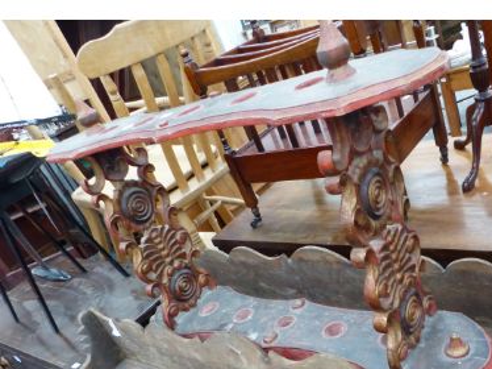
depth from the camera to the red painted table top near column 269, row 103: Estimated at 1.25 metres.
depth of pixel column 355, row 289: Estimated at 1.78 metres.
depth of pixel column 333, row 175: Estimated at 1.20 metres.
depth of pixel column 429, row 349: Estimated at 1.46 metres.
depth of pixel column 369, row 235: Estimated at 1.28 metres.
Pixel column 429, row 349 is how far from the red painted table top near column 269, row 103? They're about 0.63 metres apart.
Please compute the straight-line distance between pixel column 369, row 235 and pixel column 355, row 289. Roughly 0.51 metres in a straight line.
